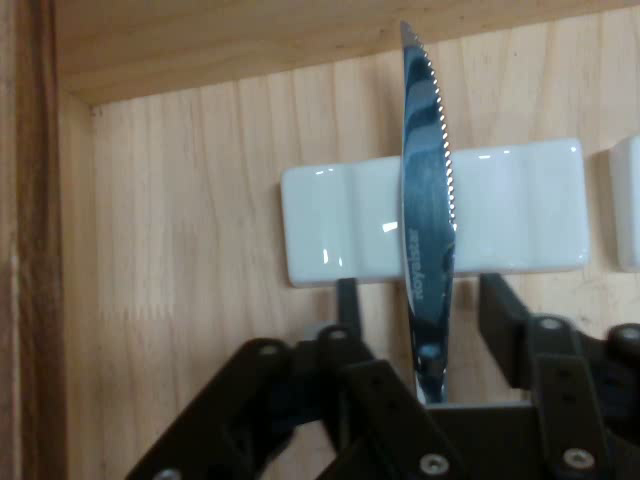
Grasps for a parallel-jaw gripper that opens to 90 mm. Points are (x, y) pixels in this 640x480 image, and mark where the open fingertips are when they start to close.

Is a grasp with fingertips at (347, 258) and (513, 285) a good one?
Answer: Yes

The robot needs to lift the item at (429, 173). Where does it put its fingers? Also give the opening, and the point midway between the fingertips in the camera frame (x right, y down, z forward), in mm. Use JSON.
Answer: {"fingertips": [[348, 258], [519, 246]], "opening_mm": 56, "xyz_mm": [37, 4, 204]}

